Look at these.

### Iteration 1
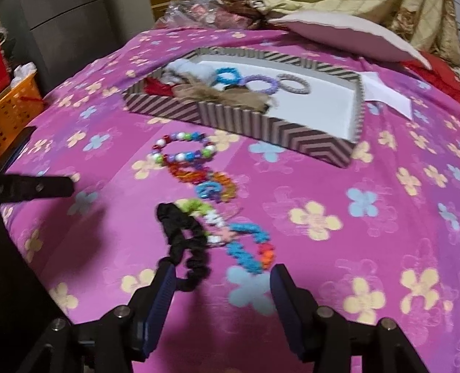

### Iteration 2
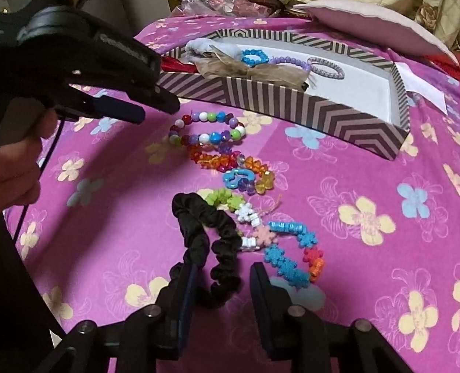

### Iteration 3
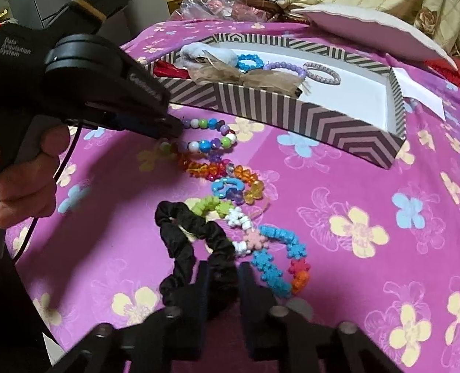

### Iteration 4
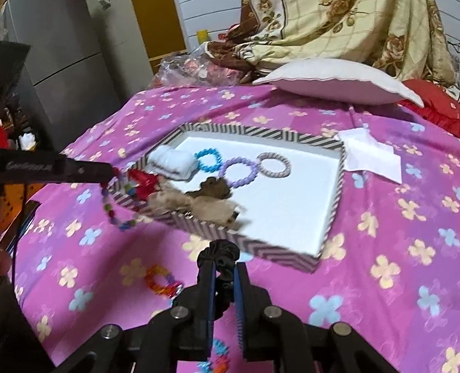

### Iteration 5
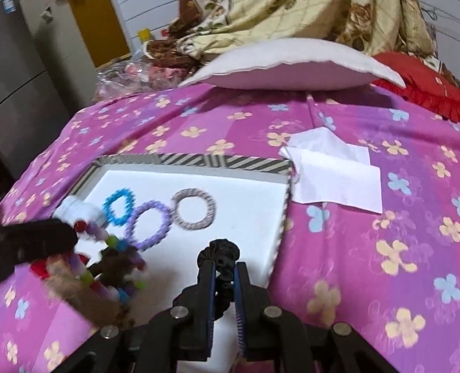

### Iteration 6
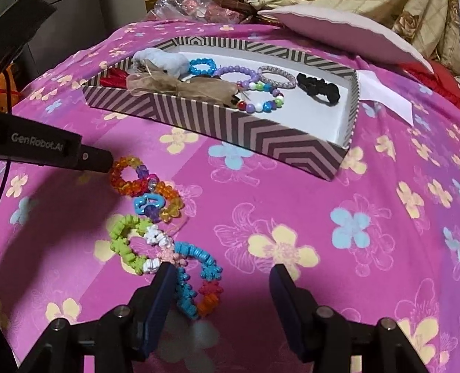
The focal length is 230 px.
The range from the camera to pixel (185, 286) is 121 mm.
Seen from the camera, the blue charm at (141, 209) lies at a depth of 153 mm.
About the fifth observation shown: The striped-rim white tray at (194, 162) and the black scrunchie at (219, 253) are 182 mm apart.
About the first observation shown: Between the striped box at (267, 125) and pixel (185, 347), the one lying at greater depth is the striped box at (267, 125).
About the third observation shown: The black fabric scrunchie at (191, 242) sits 143 mm from the camera.
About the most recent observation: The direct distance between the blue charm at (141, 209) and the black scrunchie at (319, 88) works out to 254 mm.
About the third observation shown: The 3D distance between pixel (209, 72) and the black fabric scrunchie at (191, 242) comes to 165 mm.
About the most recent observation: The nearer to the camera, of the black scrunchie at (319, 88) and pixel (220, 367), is pixel (220, 367).
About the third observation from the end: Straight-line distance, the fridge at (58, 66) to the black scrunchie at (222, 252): 1487 mm.
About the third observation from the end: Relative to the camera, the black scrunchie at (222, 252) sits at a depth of 132 mm.
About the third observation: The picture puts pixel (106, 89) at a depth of 93 mm.
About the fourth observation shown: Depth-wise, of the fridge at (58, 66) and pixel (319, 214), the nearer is pixel (319, 214).
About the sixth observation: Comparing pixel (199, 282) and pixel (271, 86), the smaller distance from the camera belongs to pixel (199, 282).
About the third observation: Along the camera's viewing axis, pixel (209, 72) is 206 mm out.
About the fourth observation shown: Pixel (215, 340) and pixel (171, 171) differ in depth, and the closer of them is pixel (215, 340).
